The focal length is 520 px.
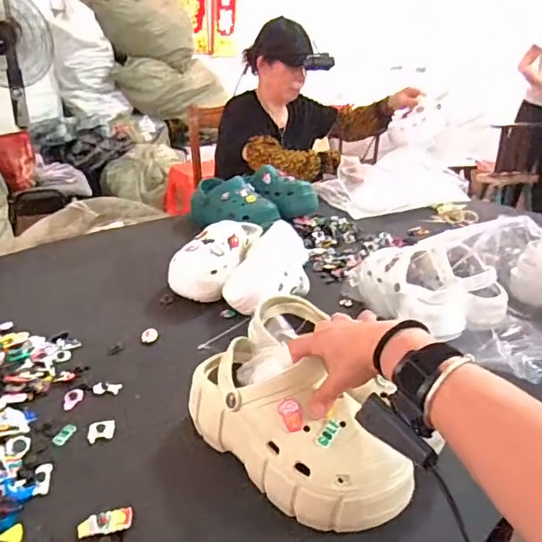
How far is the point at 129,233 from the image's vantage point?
4.031 ft

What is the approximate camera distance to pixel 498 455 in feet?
1.148

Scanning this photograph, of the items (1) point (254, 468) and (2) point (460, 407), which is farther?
(1) point (254, 468)

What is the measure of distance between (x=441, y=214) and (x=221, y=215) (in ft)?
2.014

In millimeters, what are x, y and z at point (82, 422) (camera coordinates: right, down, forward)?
(-228, 183, 630)

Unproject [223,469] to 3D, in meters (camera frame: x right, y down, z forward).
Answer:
(-0.051, 0.215, 0.562)

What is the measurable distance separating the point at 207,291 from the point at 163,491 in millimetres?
408

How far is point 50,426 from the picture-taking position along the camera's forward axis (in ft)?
2.035

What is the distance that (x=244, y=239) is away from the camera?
966 mm

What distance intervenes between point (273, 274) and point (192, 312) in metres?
0.155

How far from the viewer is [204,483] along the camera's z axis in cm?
54.7

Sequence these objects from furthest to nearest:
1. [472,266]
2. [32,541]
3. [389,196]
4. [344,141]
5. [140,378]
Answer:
1. [344,141]
2. [389,196]
3. [472,266]
4. [140,378]
5. [32,541]

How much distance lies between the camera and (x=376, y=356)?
45.6 cm

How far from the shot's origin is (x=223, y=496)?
534mm

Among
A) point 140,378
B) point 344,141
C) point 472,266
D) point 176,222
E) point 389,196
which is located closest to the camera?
point 140,378

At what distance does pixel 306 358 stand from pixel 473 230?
440 millimetres

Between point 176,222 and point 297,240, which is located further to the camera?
point 176,222

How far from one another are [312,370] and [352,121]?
138.2cm

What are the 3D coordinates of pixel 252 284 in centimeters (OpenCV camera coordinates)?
(-3.0, 2.3, 84.7)

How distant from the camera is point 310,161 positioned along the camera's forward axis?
1.481 meters

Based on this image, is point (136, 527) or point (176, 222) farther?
point (176, 222)

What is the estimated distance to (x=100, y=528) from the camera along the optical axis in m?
0.488

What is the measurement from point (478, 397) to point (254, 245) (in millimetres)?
645
